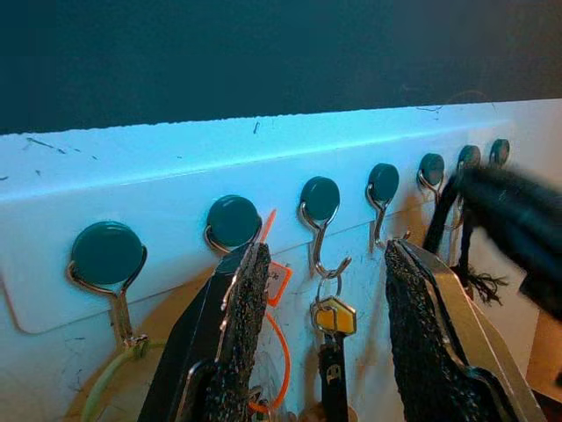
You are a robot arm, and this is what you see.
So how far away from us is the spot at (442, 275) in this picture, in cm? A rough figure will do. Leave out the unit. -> 8
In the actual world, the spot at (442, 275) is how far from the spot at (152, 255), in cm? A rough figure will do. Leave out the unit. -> 7
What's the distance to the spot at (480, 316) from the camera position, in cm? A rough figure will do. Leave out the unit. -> 7
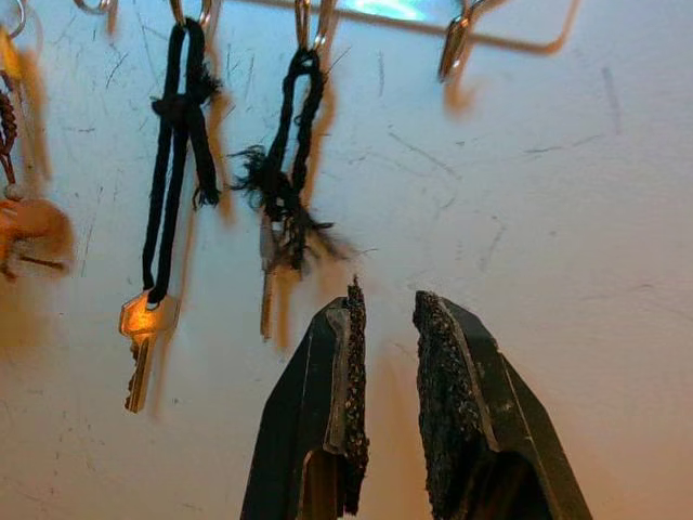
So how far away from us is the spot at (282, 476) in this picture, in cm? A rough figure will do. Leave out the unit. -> 6
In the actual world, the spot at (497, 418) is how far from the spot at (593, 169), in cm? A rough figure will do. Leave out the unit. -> 9
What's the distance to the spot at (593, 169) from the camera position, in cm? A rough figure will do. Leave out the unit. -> 12
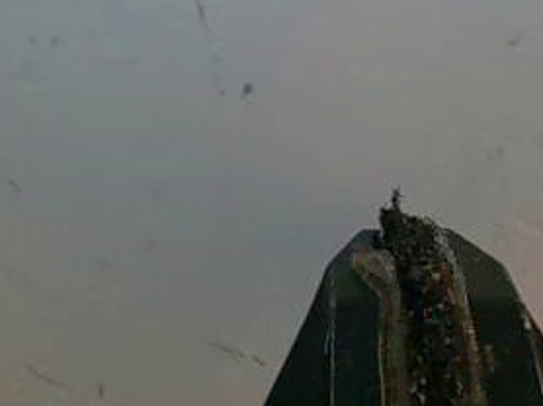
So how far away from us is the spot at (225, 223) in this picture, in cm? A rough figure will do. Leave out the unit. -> 14
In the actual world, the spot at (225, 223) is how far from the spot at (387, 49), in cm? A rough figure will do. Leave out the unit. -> 4
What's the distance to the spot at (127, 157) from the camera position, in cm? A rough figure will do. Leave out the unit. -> 15
